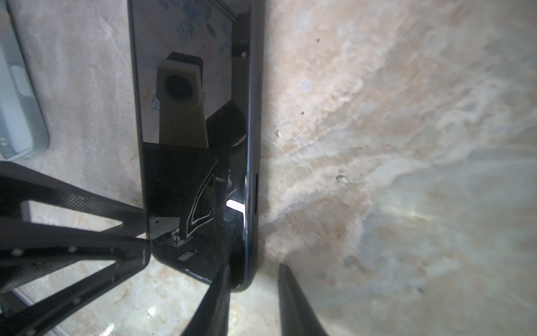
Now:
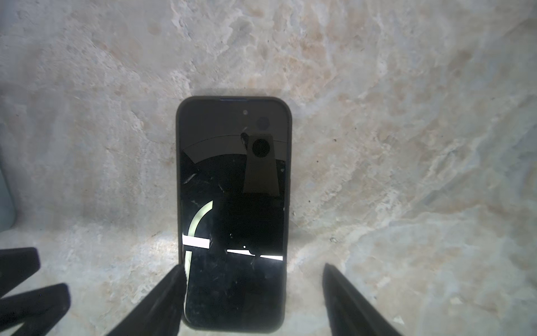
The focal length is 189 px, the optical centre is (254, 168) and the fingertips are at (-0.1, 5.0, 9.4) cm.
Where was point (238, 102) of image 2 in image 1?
out of view
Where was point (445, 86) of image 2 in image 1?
out of view
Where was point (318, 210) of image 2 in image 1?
[318, 128]
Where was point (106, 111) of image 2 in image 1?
[85, 22]
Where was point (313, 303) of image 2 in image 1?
[307, 272]
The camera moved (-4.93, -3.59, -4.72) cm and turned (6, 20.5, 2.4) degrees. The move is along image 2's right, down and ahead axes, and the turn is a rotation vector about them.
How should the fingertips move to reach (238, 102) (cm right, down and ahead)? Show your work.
Match in image 1: out of view, so can't triangulate
Depth by eye ≈ 12.1 cm
Right of the camera ≈ -1.0 cm
Down from the camera ≈ -4.0 cm
Offset = (right, down, depth) - fingertips = (-1.0, -4.0, 12.1) - (-0.1, 5.0, 9.4) = (-0.9, -9.0, 2.7) cm
If I closed now, would that point be between the fingertips? no
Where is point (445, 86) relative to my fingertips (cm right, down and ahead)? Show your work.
Match in image 1: out of view, so can't triangulate
Depth by eye ≈ 12.5 cm
Right of the camera ≈ 12.7 cm
Down from the camera ≈ -5.1 cm
Offset = (right, down, depth) - fingertips = (12.7, -5.1, 12.5) - (-0.1, 5.0, 9.4) = (12.8, -10.1, 3.1) cm
If I closed now, would that point be between the fingertips? no
